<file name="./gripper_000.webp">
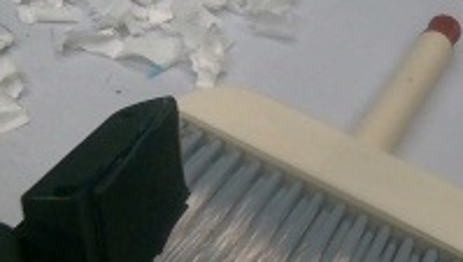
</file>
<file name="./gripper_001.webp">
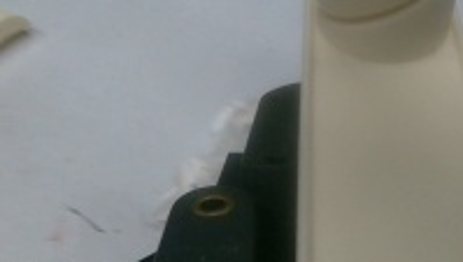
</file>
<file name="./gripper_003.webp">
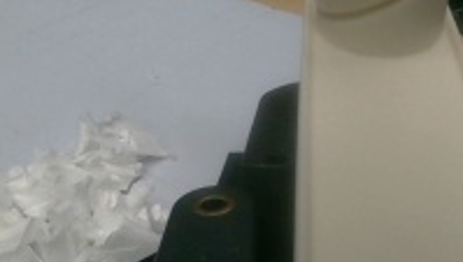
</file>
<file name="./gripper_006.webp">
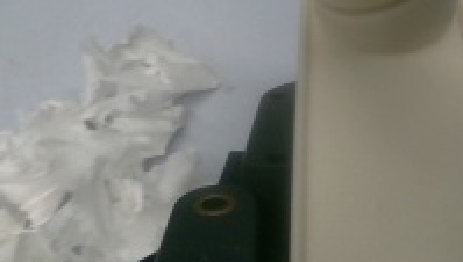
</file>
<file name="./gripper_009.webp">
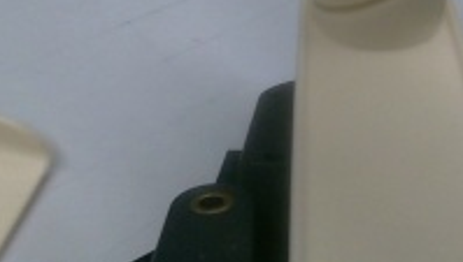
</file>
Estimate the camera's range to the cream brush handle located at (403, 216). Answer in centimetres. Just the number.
7.1
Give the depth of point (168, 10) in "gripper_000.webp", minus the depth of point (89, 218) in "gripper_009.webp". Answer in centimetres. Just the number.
15.0
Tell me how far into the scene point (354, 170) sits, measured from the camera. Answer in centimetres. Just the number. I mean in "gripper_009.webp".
7.9
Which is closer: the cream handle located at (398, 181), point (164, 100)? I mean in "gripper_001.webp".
cream handle located at (398, 181)
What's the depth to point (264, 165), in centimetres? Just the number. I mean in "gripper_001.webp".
8.6
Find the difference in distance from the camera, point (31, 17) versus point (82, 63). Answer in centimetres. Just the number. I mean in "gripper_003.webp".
5.5
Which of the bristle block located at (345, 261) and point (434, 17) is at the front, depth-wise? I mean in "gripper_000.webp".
bristle block located at (345, 261)
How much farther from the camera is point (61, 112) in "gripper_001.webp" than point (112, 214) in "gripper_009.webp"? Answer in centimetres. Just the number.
12.0
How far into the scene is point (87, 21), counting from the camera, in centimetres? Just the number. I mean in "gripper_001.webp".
33.7
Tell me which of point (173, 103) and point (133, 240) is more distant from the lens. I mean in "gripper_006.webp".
point (173, 103)
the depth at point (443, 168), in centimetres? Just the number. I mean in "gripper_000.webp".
23.3
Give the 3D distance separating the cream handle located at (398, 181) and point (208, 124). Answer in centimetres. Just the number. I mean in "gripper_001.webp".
19.0
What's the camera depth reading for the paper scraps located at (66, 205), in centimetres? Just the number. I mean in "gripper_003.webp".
25.9
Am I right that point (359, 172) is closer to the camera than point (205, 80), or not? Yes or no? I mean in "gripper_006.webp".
yes
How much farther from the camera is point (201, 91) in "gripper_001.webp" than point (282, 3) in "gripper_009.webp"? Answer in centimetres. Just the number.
4.5
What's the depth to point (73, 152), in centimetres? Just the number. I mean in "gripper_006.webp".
18.4
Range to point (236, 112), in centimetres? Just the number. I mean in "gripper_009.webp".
19.0
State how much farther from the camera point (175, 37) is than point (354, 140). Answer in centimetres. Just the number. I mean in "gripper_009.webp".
13.4
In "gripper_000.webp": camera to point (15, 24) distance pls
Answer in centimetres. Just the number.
29.0
